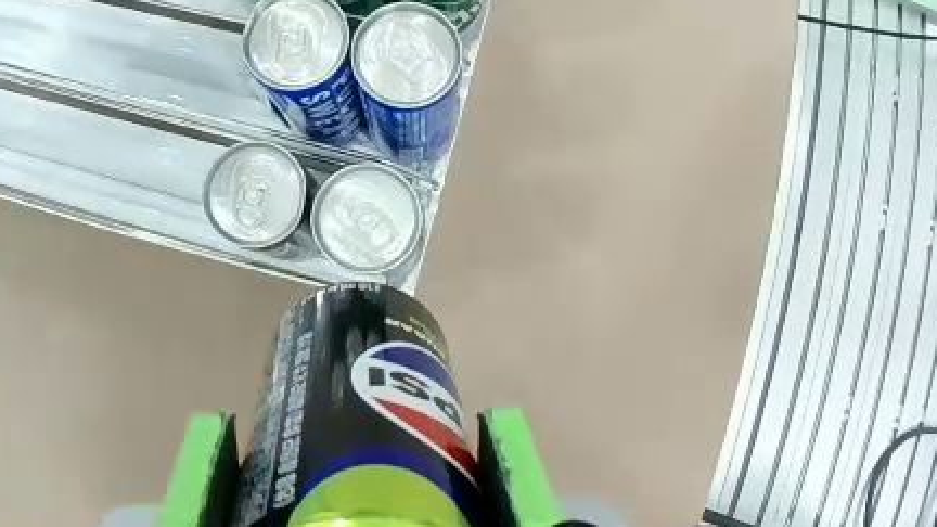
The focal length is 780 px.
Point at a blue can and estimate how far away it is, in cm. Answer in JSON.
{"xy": [298, 27], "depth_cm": 36.1}
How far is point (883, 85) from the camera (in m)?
0.604
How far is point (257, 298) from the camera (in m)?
0.487
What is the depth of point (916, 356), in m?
0.570
